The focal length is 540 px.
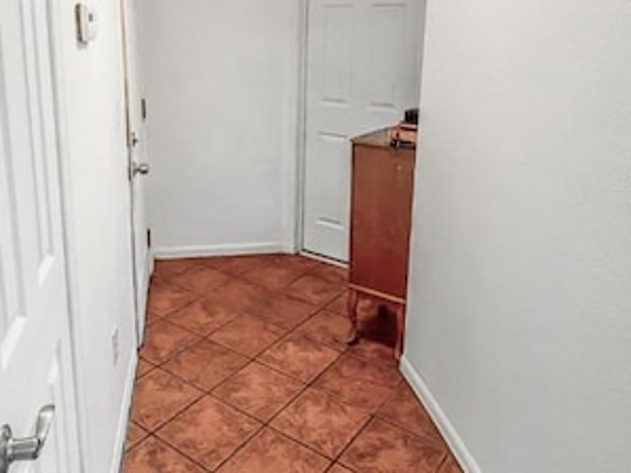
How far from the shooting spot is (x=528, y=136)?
147 centimetres

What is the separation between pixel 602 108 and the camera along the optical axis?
1204 mm

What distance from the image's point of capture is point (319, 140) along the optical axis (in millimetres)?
3228

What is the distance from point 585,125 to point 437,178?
75 centimetres

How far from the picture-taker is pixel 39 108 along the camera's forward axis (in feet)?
3.07

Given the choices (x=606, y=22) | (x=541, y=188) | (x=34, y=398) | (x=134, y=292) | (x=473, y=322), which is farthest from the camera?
(x=134, y=292)

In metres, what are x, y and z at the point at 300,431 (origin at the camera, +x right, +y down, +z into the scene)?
(-0.07, 0.67, 2.11)

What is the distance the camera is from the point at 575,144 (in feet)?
4.28

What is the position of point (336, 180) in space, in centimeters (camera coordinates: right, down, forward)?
(11, -37, 328)

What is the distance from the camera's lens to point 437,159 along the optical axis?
198 centimetres

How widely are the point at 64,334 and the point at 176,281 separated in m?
1.97

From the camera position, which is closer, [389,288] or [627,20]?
[627,20]

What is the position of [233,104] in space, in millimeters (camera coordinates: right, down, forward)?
(-500, -808, 3110)

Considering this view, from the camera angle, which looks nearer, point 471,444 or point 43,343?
point 43,343

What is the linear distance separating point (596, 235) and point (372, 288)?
1.32 metres

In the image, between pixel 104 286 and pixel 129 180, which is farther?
pixel 129 180

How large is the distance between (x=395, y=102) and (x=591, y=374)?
6.27ft

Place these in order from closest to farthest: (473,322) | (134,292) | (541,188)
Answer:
(541,188) < (473,322) < (134,292)

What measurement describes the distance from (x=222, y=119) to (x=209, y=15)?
61 centimetres

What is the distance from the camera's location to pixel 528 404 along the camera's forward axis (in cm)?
162

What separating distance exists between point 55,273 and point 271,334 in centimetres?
168

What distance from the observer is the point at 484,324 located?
180cm

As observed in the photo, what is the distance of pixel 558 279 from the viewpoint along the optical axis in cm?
142
